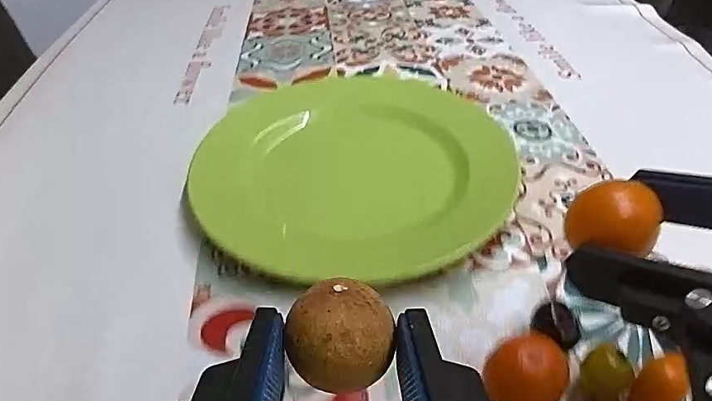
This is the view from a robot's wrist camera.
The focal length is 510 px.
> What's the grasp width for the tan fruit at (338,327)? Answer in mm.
25 mm
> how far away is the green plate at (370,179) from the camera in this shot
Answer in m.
0.339 m
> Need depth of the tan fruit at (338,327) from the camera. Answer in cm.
11.4 cm
